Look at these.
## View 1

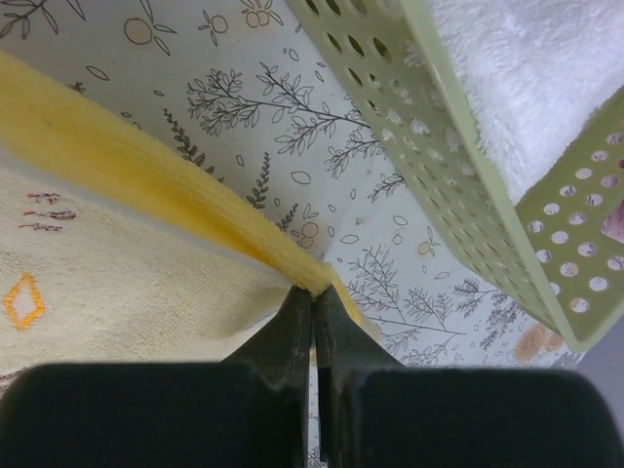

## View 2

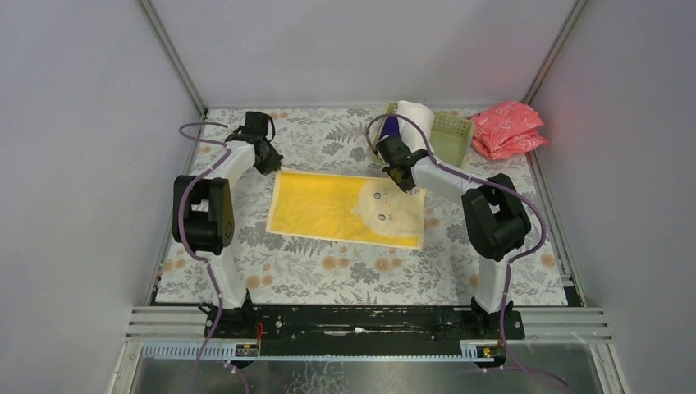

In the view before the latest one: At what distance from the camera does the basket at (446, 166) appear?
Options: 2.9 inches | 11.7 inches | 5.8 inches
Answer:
5.8 inches
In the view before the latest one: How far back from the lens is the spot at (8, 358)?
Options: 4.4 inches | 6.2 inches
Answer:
6.2 inches
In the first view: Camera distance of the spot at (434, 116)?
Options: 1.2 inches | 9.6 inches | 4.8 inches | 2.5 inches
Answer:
4.8 inches
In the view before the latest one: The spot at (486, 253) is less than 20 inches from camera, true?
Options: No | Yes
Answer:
Yes
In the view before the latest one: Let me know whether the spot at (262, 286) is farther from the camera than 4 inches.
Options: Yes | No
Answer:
Yes
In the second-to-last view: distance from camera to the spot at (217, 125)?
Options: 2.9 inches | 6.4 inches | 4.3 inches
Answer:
6.4 inches
